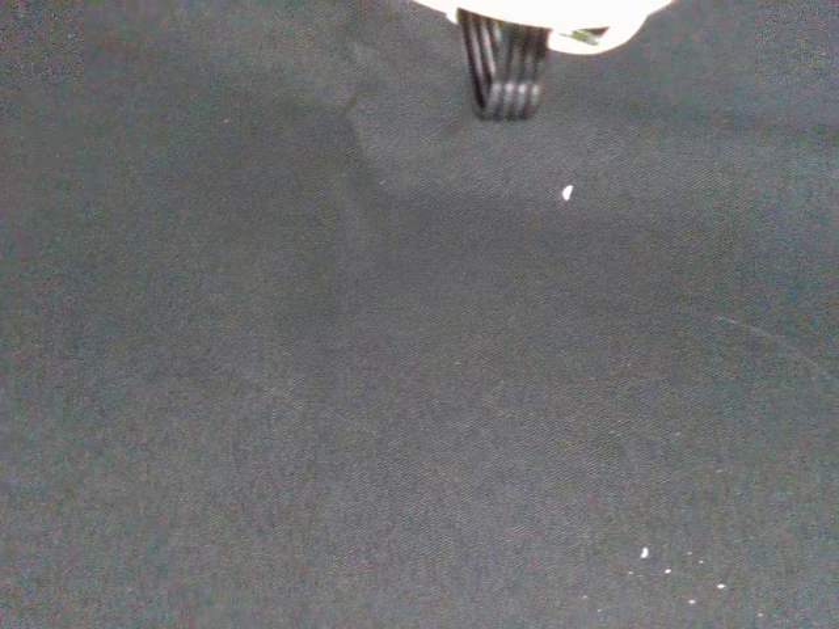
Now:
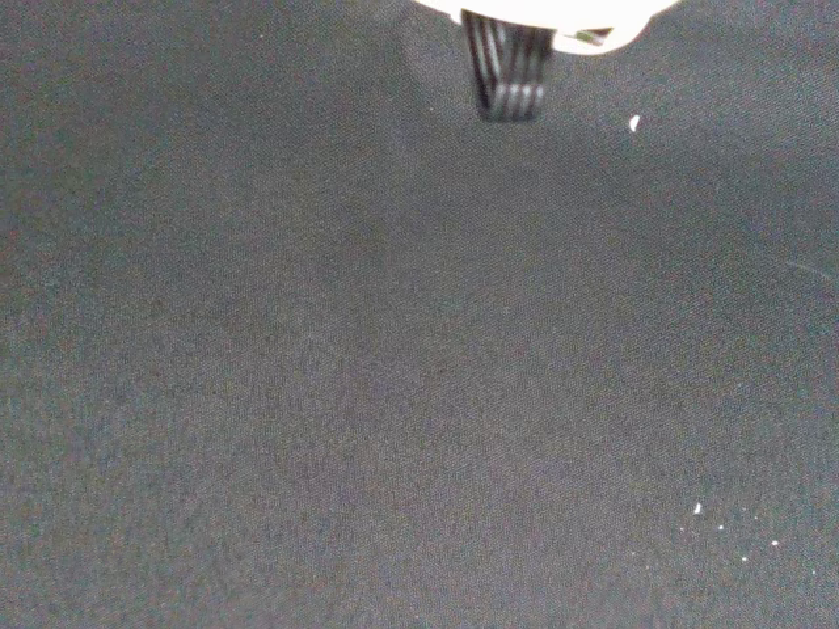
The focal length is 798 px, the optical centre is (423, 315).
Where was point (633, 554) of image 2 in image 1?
[585, 598]
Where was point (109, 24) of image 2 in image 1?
[91, 114]
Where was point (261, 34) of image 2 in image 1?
[227, 120]
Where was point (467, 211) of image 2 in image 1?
[417, 274]
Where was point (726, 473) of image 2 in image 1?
[670, 518]
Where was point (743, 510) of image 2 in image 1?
[689, 554]
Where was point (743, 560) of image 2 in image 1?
[691, 602]
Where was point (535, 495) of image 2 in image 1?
[488, 541]
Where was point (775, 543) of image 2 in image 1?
[721, 586]
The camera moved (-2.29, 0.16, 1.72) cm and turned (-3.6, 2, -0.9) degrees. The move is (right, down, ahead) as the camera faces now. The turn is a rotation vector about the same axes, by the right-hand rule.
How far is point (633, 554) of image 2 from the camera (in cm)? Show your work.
In image 1: (585, 598)
Lens distortion: small
Corrected for the turn = (585, 598) rotated by (3.6, -2, 0.9) degrees = (549, 543)
Shift in x = 549 - 633 = -84 px
Pixels from centre = 549 - 423 = 126 px
Depth = (focal length * move right - pixels from centre * move ahead) / shift = (798 * (-2.29) - 126 * 1.72) / (-84) = (-1827.42 - 216.72) / (-84) = -2044.14 / (-84) = 24.3 cm
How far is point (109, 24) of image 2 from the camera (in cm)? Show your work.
In image 1: (91, 114)
Lens distortion: small
Corrected for the turn = (91, 114) rotated by (3.6, -2, 0.9) degrees = (55, 51)
Shift in x = 55 - 109 = -54 px
Pixels from centre = 55 - 423 = -368 px
Depth = (focal length * move right - pixels from centre * move ahead) / shift = (798 * (-2.29) - (-368) * 1.72) / (-54) = (-1827.42 - (-632.96)) / (-54) = -1194.46 / (-54) = 22.1 cm
